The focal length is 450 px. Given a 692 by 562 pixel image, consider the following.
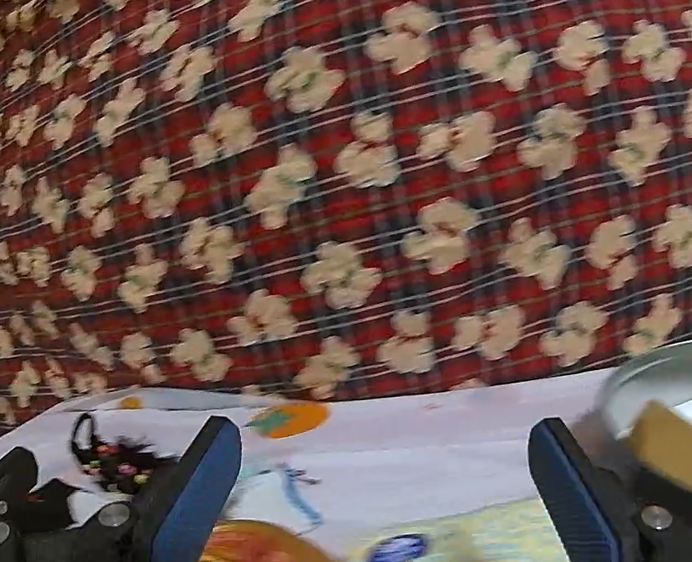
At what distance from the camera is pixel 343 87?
427 millimetres

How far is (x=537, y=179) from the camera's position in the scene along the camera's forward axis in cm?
40.9

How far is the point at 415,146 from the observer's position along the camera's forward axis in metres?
0.427

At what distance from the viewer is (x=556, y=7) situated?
37.6 centimetres

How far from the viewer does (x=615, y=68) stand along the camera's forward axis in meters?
0.370

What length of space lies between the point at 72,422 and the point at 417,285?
509mm

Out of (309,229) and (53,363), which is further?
(53,363)

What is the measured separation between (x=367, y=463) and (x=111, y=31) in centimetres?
61.4

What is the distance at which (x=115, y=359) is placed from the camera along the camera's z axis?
1.830ft

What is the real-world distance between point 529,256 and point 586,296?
3.19 inches

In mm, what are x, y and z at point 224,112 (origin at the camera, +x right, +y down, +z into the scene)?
(-132, -181, 452)

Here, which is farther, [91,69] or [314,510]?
[91,69]

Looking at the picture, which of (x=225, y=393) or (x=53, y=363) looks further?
(x=53, y=363)

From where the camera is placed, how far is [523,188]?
0.412 meters

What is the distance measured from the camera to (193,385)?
536 millimetres

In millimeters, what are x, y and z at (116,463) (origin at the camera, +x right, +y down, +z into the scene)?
(-211, 160, 348)

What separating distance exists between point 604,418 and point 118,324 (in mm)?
542
